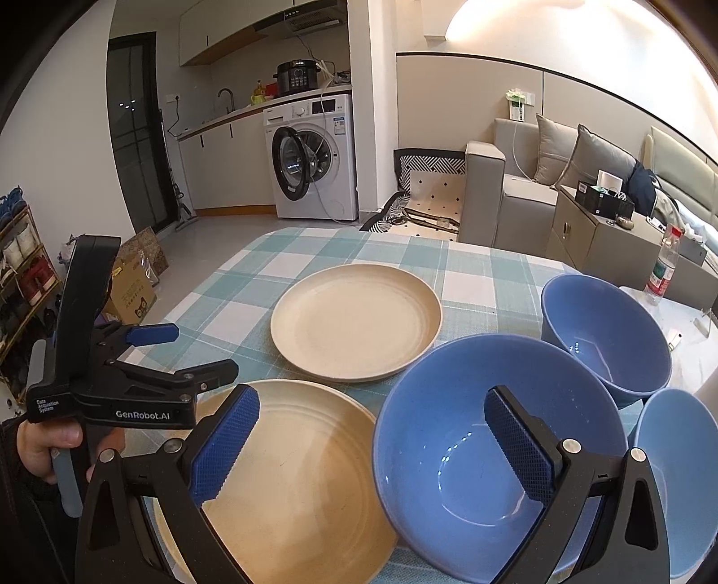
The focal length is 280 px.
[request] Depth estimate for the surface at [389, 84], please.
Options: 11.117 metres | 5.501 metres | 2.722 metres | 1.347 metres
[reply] 1.347 metres
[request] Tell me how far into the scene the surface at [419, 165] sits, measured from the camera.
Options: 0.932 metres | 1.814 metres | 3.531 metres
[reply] 1.814 metres
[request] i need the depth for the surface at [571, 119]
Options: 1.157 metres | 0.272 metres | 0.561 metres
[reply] 1.157 metres
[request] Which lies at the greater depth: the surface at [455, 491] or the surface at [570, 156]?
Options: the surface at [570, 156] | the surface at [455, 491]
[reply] the surface at [570, 156]
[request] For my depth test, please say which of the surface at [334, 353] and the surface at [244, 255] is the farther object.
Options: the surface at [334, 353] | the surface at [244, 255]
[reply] the surface at [244, 255]
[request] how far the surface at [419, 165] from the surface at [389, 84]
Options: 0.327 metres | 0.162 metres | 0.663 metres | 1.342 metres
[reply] 0.663 metres
